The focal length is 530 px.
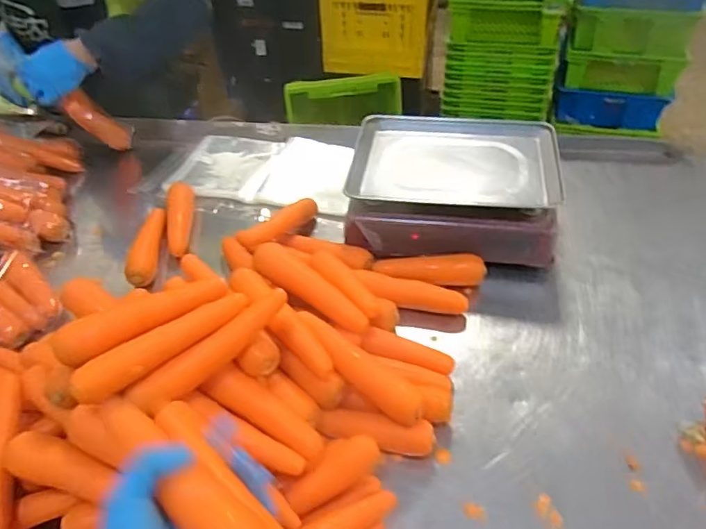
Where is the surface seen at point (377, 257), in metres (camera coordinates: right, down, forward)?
(0.039, -0.010, 0.838)

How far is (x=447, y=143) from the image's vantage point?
0.917 meters

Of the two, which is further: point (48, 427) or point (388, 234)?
point (388, 234)

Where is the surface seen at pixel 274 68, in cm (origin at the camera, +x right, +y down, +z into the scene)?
(-30.9, -77.0, 207.9)

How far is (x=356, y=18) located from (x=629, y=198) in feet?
4.381

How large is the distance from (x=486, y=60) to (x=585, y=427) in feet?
5.301

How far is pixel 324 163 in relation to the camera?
1042 mm

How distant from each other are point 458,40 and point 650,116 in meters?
0.751

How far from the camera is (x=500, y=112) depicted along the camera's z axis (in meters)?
2.022

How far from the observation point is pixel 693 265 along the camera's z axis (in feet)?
2.672

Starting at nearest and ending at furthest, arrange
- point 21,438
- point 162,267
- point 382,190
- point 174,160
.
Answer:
point 21,438, point 382,190, point 162,267, point 174,160

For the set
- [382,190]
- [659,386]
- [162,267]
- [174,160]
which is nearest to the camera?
[659,386]

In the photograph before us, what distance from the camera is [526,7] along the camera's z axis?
5.980 ft

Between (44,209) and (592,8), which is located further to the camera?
(592,8)

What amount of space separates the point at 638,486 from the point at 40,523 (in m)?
0.643

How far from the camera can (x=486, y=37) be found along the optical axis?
1897mm

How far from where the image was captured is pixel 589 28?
5.964 ft

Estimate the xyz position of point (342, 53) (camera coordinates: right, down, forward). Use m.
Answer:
(-0.041, -0.801, 2.007)

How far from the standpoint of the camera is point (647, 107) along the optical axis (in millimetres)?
1919

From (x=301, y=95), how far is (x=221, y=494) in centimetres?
161.5

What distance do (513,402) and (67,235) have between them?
0.786 metres

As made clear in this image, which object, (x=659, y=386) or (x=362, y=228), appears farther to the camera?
(x=362, y=228)

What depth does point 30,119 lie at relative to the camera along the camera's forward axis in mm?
1143
